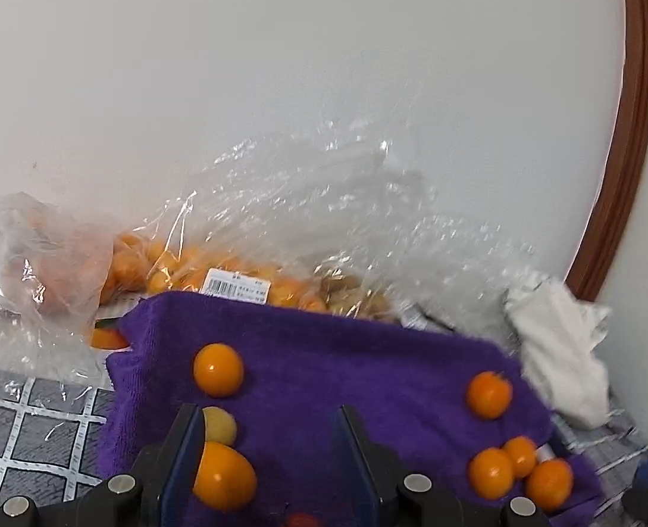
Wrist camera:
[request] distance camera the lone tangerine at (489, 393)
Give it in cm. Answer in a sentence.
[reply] The z-distance from the camera to the lone tangerine at (489, 393) is 27.8 centimetres.
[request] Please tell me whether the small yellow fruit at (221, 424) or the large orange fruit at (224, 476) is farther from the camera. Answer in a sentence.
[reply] Of the small yellow fruit at (221, 424) and the large orange fruit at (224, 476), the one farther from the camera is the small yellow fruit.
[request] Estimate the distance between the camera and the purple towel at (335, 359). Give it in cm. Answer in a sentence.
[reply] The range from the camera to the purple towel at (335, 359) is 29.4 centimetres.
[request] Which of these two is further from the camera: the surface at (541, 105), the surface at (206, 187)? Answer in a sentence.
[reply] From the camera's viewpoint, the farther of the surface at (541, 105) and the surface at (206, 187) is the surface at (541, 105).
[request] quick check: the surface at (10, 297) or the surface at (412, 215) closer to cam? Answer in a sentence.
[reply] Comparing the surface at (10, 297) and the surface at (412, 215), the smaller distance from the camera belongs to the surface at (10, 297).
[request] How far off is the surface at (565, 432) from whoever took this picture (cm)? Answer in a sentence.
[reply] The camera depth at the surface at (565, 432) is 29.7 centimetres.
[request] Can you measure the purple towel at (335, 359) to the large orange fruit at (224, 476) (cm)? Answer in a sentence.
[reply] The large orange fruit at (224, 476) lies at a distance from the purple towel at (335, 359) of about 16.2 centimetres.
